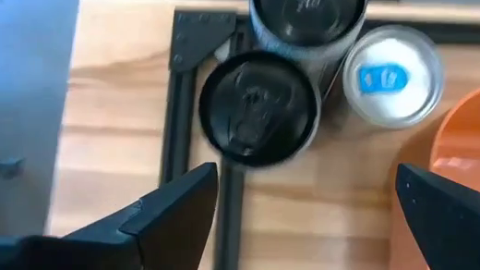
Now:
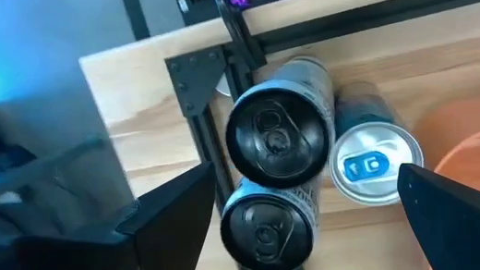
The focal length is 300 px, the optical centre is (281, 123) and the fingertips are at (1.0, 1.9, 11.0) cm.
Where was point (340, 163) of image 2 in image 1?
[354, 71]
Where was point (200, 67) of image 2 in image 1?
[208, 24]
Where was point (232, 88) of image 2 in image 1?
[231, 55]
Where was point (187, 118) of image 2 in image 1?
[171, 73]
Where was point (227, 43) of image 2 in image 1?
[242, 14]
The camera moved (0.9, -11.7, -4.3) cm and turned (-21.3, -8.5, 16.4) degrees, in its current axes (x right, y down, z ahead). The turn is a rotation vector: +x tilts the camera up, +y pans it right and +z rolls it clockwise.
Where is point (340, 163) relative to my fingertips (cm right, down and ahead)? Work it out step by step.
In image 1: (354, 71)
Lens distortion: small
Without the rotation = (354, 71) rotated by (21.3, 8.5, -16.4) degrees = (380, -95)
Shift in y = -95 - 163 = -258 px
Pixels from centre = -95 - 123 = -218 px
Depth = (focal length × move down - pixels from centre × move ahead) / shift = (300 × (-11.7) - (-218) × (-4.3)) / (-258) = (-3510 - 937.4) / (-258) = -4447.4 / (-258) = 17.2 cm
Right of the camera = (x - centre x) × depth / focal length = (340 - 281) × 17.2 / 300 = 3.4 cm
Down from the camera = (y - centre y) × depth / focal length = (163 - 123) × 17.2 / 300 = 2.3 cm
Offset = (right, down, depth) - fingertips = (3.4, 2.3, 17.2) - (1.0, 1.9, 11.0) = (2.4, 0.4, 6.2) cm
Would the fingertips close on that exact spot? no
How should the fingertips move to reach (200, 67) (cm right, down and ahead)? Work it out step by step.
In image 1: (208, 24)
Lens distortion: small
Without the rotation = (208, 24) rotated by (21.3, 8.5, -16.4) degrees = (197, -91)
Shift in y = -91 - 67 = -158 px
Pixels from centre = -91 - 123 = -214 px
Depth = (focal length × move down - pixels from centre × move ahead) / shift = (300 × (-11.7) - (-214) × (-4.3)) / (-158) = (-3510 - 920.2) / (-158) = -4430.2 / (-158) = 28.0 cm
Right of the camera = (x - centre x) × depth / focal length = (200 - 281) × 28.0 / 300 = -7.6 cm
Down from the camera = (y - centre y) × depth / focal length = (67 - 123) × 28.0 / 300 = -5.2 cm
Offset = (right, down, depth) - fingertips = (-7.6, -5.2, 28.0) - (1.0, 1.9, 11.0) = (-8.6, -7.1, 17.0) cm
Would the fingertips close on that exact spot? no
